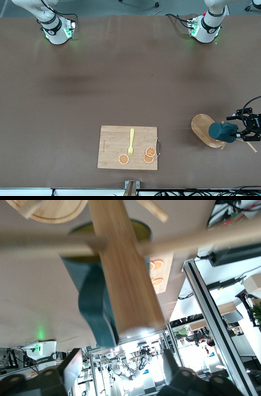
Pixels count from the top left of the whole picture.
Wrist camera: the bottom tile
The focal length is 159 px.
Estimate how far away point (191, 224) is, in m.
0.43
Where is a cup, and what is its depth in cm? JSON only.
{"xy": [91, 302], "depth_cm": 11.1}
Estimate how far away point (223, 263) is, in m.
0.60
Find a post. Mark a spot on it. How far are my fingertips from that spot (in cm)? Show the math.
Where the fingertips would meet: at (121, 359), depth ≈ 16.4 cm
Post: at (127, 273), depth ≈ 7.9 cm
Forward = object depth - fingertip depth = 7.9 - 16.4 = -8.5 cm
Right of the fingertips ≈ 0.8 cm
Down from the fingertips ≈ -7.5 cm
Distance = sqrt(forward^2 + right^2 + down^2) = sqrt((-8.5)^2 + 0.8^2 + (-7.5)^2) = 11.4 cm
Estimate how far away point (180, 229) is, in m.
0.44
